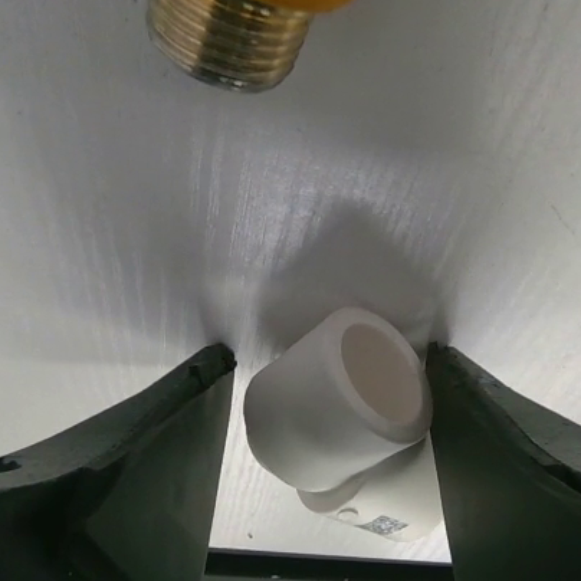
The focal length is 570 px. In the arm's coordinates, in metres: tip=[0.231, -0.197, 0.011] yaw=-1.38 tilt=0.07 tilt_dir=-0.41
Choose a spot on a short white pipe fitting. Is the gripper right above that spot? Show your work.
Short white pipe fitting: pixel (338, 399)
Where the gripper would land: (327, 357)
Error right in the picture ≈ 0.002 m
Error up in the picture ≈ 0.025 m (as if seen from straight overhead; perspective puts the point's pixel below the landing spot)
Picture right, in the arm's axes = (cos(yaw), sin(yaw)) = (cos(-1.38), sin(-1.38)) = (0.190, -0.982)
Picture up, in the arm's axes = (-sin(yaw), cos(yaw)) = (0.982, 0.190)
Move = error right * picture right + error up * picture up = 0.002 * (0.190, -0.982) + 0.025 * (0.982, 0.190) = (0.025, 0.003) m
Target = tip + move = (0.231, -0.197) + (0.025, 0.003) = (0.256, -0.194) m
Length of the move = sqrt(0.025^2 + 0.003^2) = 0.025 m
Lined up (within 0.02 m)? 0.025 >= 0.02, so no
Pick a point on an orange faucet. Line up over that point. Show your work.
Orange faucet: pixel (238, 12)
Where the gripper would land: (327, 357)
Error right in the picture ≈ -0.009 m
Error up in the picture ≈ 0.095 m
Picture right, in the arm's axes = (cos(yaw), sin(yaw)) = (cos(-1.38), sin(-1.38)) = (0.190, -0.982)
Picture up, in the arm's axes = (-sin(yaw), cos(yaw)) = (0.982, 0.190)
Move = error right * picture right + error up * picture up = -0.009 * (0.190, -0.982) + 0.095 * (0.982, 0.190) = (0.092, 0.027) m
Target = tip + move = (0.231, -0.197) + (0.092, 0.027) = (0.323, -0.170) m
Length of the move = sqrt(0.092^2 + 0.027^2) = 0.096 m
Lined up before the move (within 0.02 m)? 0.096 >= 0.02, so no
